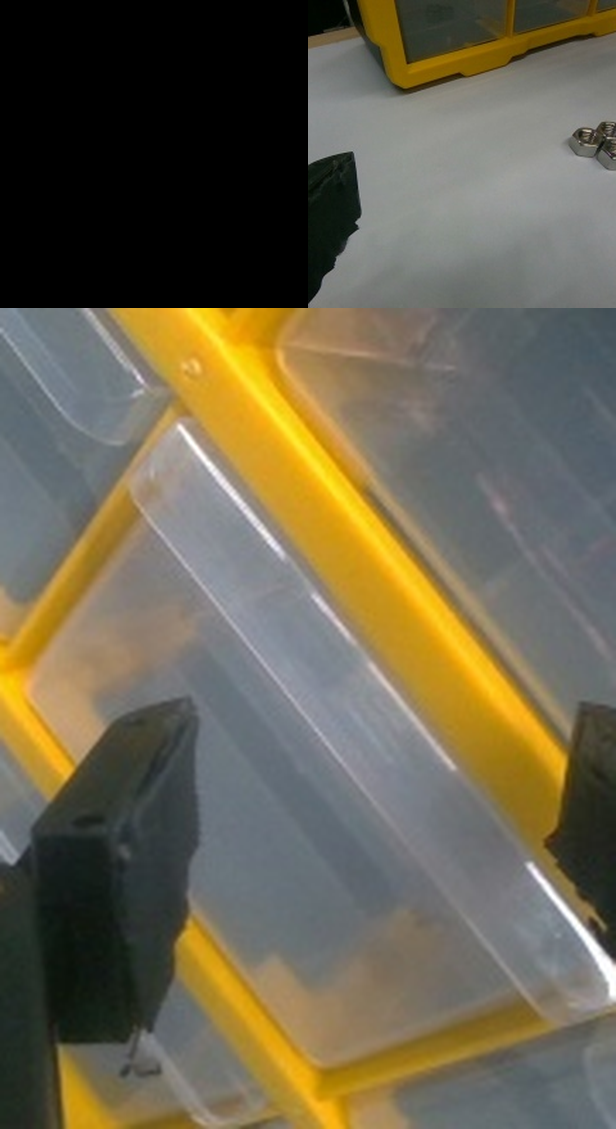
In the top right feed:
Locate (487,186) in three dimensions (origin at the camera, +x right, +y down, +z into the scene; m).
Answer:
(0.018, 0.023, 0.194)

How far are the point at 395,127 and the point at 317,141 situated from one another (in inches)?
2.54

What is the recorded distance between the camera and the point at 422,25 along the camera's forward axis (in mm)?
256

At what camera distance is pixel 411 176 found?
0.20 metres

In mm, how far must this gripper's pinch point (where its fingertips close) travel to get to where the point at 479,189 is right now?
82

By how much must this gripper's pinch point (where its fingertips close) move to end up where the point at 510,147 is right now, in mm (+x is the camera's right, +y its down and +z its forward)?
(25, -13, 107)

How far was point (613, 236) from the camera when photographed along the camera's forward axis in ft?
0.54

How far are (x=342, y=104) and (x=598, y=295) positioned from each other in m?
0.26

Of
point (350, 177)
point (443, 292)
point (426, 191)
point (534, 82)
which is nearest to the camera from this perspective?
point (350, 177)

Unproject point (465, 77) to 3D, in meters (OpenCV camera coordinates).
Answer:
(0.004, -0.081, 0.294)

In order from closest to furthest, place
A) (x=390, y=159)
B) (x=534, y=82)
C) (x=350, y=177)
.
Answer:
(x=350, y=177) < (x=390, y=159) < (x=534, y=82)

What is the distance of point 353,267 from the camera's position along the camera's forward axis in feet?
0.52

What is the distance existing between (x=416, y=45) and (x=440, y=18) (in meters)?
0.03

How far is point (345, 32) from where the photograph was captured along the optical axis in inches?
15.11

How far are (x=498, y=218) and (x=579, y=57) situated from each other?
0.779ft

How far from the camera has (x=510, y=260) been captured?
158 mm

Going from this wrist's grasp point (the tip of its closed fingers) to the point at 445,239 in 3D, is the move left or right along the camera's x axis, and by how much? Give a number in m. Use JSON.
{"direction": "left", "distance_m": 0.022}

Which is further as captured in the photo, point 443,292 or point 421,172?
point 421,172

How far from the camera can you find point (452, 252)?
163 mm

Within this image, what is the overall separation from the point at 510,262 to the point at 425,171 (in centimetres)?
8.8

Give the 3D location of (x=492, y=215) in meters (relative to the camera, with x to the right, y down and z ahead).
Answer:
(0.019, 0.039, 0.179)

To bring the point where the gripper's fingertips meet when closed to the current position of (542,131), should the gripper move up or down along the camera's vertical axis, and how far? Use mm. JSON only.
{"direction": "up", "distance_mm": 26}

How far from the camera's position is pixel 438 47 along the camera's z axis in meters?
0.28

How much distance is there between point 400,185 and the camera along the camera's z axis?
0.651 ft

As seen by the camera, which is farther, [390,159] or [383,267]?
[390,159]

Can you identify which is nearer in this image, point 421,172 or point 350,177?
point 350,177

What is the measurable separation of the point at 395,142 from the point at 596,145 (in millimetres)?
155
